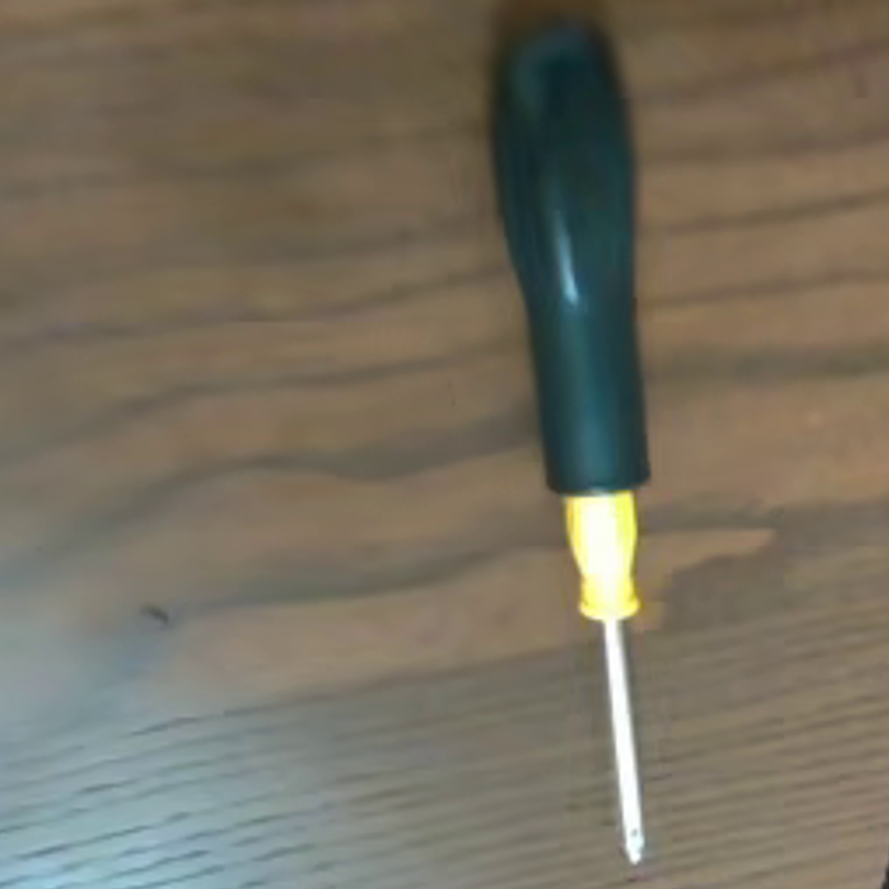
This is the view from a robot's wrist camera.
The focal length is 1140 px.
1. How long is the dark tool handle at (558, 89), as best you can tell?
I'd guess 7.5 cm.
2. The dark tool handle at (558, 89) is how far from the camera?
I'd say 17.5 cm.
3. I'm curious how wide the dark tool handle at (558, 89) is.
Just about 1.8 cm.
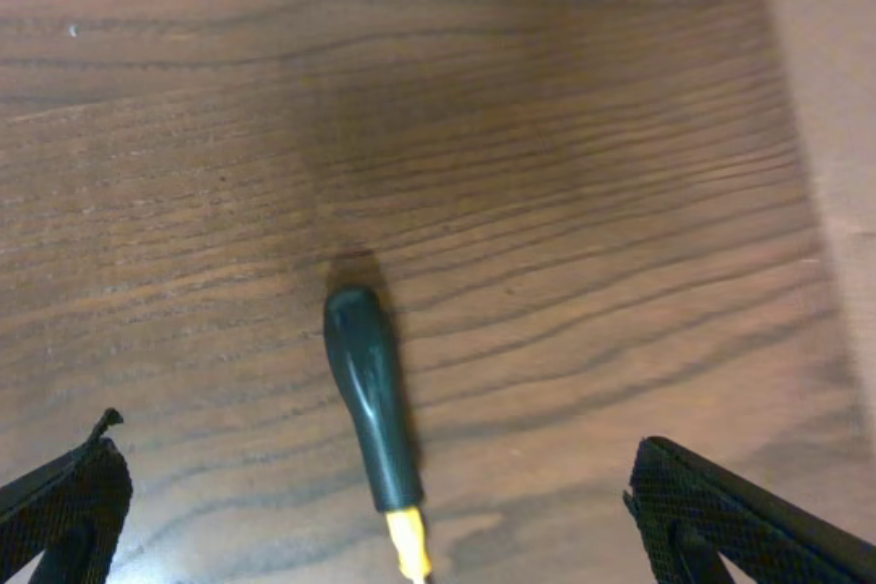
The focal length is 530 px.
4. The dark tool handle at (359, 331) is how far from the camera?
I'd say 17.1 cm.
